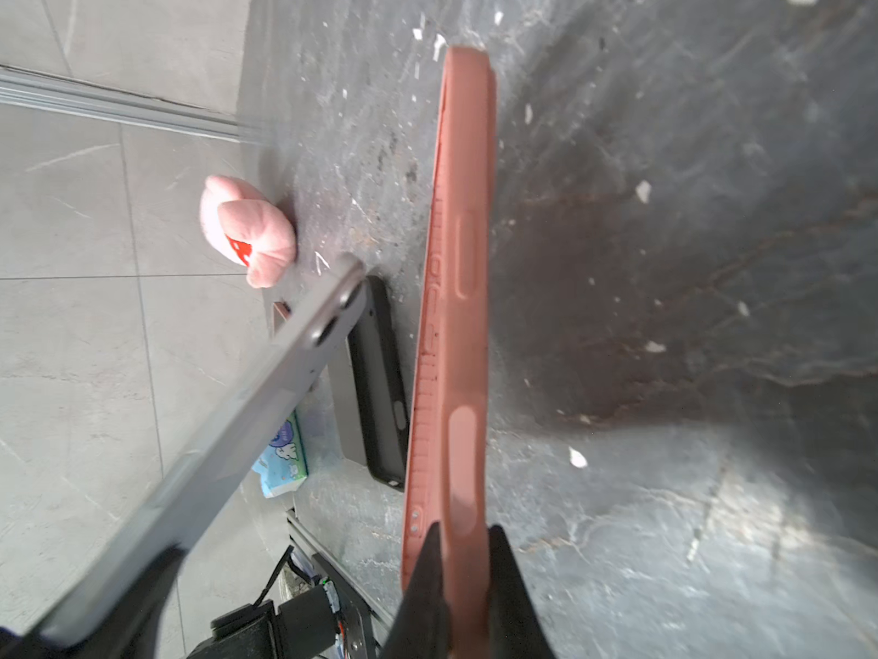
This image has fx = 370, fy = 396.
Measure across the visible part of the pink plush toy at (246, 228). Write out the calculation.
Actual size ≈ 14.4 cm
Opposite edges: (205, 186), (285, 269)
Size in the image = √((285 − 205)² + (269 − 186)²) = 115 px
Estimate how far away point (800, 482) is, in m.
0.094
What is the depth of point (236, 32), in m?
0.557
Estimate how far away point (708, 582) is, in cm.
11.4
